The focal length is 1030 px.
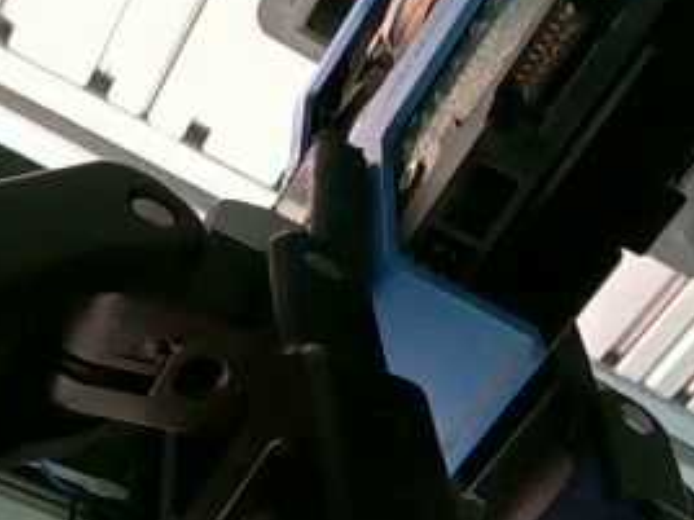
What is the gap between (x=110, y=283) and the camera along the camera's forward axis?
101 mm

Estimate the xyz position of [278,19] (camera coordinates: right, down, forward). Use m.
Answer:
(-0.024, -0.084, 0.366)

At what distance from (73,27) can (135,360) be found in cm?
29.8

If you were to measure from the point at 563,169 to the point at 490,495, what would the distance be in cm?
4.3

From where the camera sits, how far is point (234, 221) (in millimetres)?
123

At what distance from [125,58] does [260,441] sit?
1.015 feet

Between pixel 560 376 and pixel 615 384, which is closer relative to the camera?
pixel 560 376

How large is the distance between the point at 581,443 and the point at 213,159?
11.67 inches

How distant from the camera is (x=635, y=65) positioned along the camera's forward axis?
0.12m

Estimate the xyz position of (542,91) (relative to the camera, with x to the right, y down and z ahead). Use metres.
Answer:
(0.024, -0.020, 0.127)

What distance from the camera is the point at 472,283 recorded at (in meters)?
0.14

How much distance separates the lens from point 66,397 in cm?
10.5

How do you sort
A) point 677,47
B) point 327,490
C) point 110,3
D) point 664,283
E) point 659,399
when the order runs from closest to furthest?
point 327,490 < point 677,47 < point 110,3 < point 664,283 < point 659,399

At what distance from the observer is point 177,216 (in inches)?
4.37

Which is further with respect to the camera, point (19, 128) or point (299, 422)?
point (19, 128)

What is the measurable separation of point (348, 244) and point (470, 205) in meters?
0.02

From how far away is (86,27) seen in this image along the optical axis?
37.8cm

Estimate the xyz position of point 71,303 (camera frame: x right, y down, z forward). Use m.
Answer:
(-0.027, 0.004, 0.099)

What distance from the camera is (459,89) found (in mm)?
145

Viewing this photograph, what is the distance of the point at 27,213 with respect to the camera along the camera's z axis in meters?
0.10

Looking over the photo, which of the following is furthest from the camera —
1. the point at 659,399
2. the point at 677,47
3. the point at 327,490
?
the point at 659,399

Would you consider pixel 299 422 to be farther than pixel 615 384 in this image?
No

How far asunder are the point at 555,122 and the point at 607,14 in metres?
0.01
